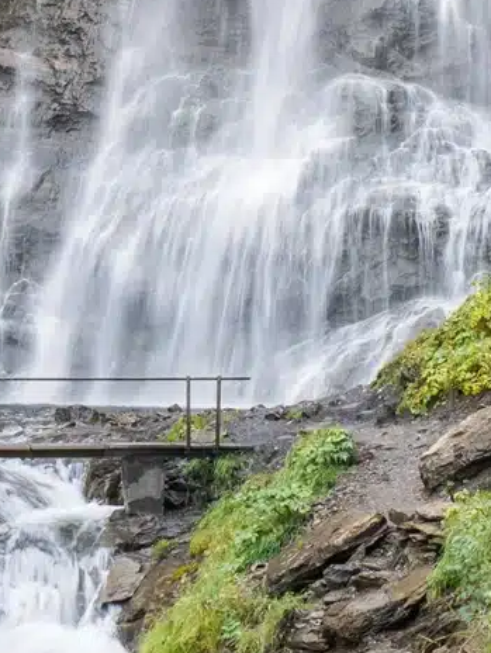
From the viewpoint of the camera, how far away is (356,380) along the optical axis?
1459 cm

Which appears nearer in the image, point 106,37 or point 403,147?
point 403,147

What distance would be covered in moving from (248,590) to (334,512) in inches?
44.7

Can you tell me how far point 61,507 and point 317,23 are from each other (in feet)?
37.2

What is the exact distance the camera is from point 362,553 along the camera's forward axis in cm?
675

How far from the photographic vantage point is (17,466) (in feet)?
43.3

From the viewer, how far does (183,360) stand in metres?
16.3

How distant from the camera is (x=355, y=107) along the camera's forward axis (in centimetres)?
1816

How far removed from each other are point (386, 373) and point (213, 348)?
4.34 meters

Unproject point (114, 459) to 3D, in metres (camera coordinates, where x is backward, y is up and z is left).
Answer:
(-12.45, -1.50, 1.50)

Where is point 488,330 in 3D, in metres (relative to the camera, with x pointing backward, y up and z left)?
(-10.65, -0.02, -2.41)

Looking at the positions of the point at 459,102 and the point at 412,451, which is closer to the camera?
the point at 412,451

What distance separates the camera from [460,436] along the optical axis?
8086 mm

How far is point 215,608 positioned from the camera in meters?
7.29

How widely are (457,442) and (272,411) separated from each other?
18.1 feet

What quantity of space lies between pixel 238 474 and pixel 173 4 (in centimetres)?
1244

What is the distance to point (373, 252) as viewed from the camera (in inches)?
628

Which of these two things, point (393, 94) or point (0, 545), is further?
point (393, 94)

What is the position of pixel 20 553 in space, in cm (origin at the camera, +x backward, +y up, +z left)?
(-1096, -224, 225)

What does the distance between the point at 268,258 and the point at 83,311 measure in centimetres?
320

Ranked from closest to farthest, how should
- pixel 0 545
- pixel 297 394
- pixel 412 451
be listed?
pixel 412 451 < pixel 0 545 < pixel 297 394

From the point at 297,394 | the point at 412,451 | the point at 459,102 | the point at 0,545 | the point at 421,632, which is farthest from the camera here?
the point at 459,102

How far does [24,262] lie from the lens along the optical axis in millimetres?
18346
